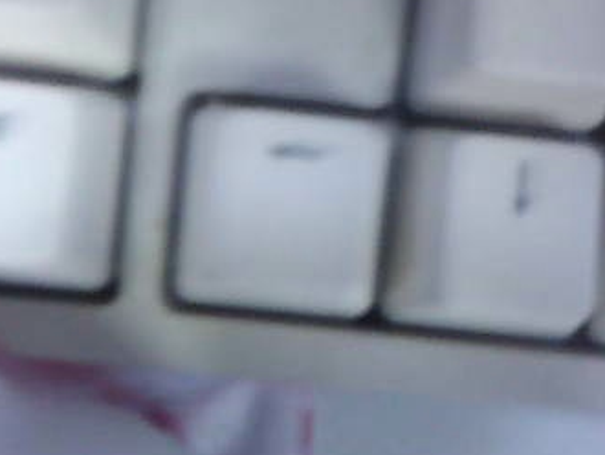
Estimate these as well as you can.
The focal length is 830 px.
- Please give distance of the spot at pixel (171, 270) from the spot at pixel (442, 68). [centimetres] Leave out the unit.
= 3.2
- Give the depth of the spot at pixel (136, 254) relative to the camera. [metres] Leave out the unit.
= 0.079
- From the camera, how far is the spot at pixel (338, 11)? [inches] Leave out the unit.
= 3.0
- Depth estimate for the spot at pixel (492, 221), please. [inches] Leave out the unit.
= 2.9
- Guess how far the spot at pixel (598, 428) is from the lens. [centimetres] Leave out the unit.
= 11.0
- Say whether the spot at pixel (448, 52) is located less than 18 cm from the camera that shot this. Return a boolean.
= true
